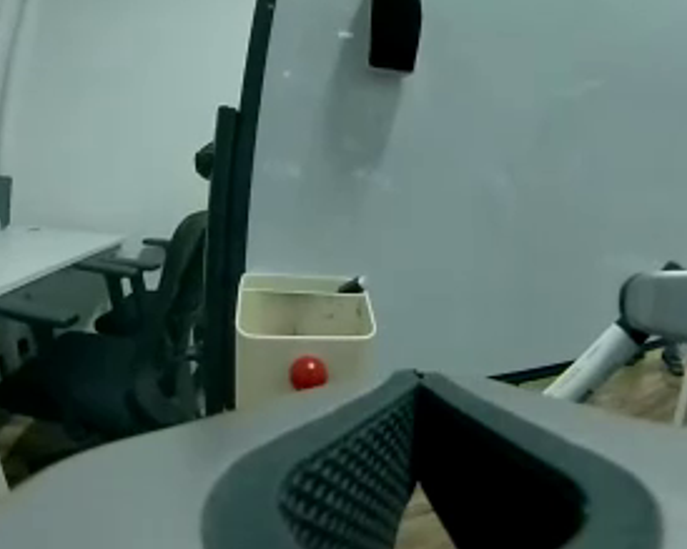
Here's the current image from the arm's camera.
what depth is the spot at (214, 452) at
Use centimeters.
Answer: 7.7 cm
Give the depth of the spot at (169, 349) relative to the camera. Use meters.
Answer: 1.190 m
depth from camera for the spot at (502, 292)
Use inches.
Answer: 18.5 in
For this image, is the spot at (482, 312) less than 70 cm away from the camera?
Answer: yes
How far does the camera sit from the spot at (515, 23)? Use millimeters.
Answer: 385 mm
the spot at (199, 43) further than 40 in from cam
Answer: yes
